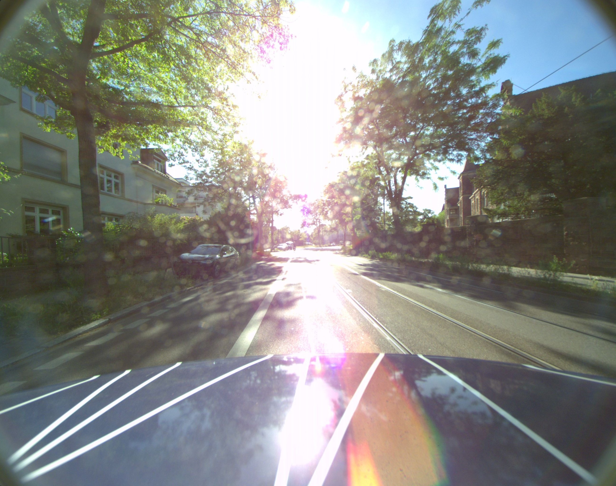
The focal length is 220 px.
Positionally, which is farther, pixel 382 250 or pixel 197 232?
pixel 382 250

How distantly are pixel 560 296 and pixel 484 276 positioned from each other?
102 inches

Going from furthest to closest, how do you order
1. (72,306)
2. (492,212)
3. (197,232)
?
(197,232) → (492,212) → (72,306)

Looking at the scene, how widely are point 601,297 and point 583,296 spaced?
0.29 m

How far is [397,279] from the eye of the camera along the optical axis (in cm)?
988

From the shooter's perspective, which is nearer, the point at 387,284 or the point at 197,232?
the point at 387,284

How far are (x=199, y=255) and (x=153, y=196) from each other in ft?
45.7

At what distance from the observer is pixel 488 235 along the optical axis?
468 inches

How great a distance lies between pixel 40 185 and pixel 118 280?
10868 millimetres

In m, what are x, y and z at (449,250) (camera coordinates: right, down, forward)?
(9.70, 0.37, 14.94)

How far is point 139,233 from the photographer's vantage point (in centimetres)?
1099

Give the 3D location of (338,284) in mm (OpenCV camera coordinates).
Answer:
(1182, 1557, 8638)

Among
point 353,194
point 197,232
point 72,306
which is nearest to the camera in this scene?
point 72,306

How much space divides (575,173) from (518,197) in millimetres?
5866

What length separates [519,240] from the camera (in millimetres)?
10185

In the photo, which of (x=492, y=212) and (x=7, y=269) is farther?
(x=492, y=212)

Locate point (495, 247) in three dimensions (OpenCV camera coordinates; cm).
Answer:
(990, 10, 1150)

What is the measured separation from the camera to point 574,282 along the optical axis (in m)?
7.30

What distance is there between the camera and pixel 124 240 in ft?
35.6

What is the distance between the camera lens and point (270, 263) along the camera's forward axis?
1803 cm

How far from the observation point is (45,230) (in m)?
11.5

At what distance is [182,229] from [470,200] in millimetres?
63888

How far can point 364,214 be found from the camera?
138 ft
